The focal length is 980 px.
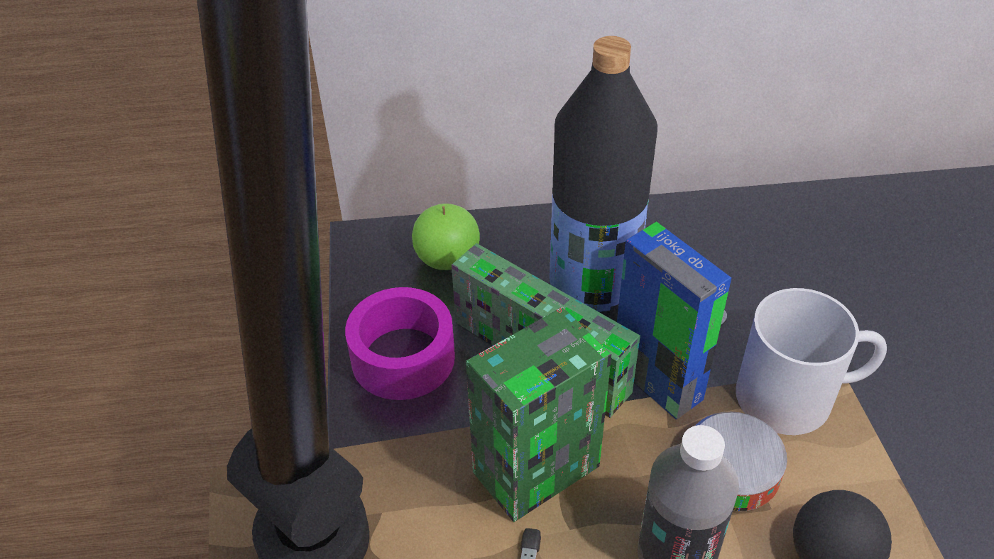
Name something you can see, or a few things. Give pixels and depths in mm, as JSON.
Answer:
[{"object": "ball", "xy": [841, 528], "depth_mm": 753}]

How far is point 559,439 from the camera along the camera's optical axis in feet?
2.610

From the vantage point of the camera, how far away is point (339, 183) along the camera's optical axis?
4.346 feet

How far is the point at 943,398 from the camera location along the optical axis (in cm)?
92.3

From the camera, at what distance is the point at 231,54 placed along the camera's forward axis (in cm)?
49.4

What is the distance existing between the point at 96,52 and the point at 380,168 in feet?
4.867

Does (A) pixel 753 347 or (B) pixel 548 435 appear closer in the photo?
(B) pixel 548 435

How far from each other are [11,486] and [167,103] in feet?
3.384

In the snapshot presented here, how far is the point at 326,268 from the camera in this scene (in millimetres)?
1927

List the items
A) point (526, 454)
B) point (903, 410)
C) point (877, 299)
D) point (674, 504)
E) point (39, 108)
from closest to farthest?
point (674, 504)
point (526, 454)
point (903, 410)
point (877, 299)
point (39, 108)

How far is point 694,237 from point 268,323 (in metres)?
0.590

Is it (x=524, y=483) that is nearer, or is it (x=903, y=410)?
(x=524, y=483)

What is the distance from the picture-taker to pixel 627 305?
883 millimetres

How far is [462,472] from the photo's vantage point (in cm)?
87.6

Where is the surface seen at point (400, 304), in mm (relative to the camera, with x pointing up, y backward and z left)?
(-25, -966, 95)

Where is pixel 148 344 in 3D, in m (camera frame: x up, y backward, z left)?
(-0.119, -1.801, 0.640)

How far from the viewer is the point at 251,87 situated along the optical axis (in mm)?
505

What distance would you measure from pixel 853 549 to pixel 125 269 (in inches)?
61.84
